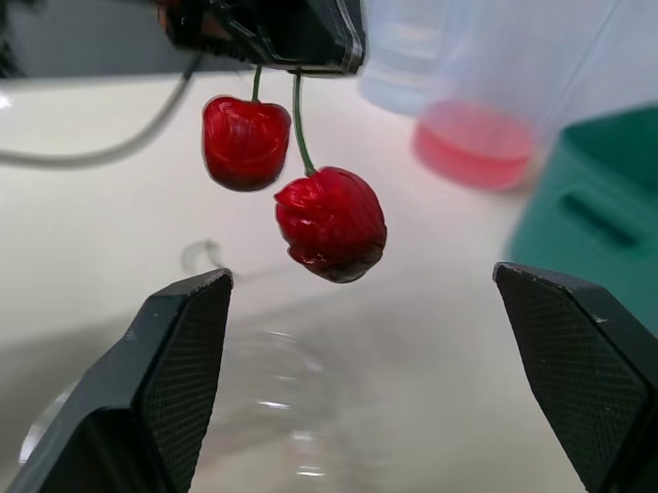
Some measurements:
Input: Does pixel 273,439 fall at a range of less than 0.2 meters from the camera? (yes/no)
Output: no
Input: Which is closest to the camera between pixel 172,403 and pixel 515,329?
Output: pixel 172,403
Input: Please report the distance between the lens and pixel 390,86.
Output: 0.694 meters
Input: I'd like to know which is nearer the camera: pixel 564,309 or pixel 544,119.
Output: pixel 564,309
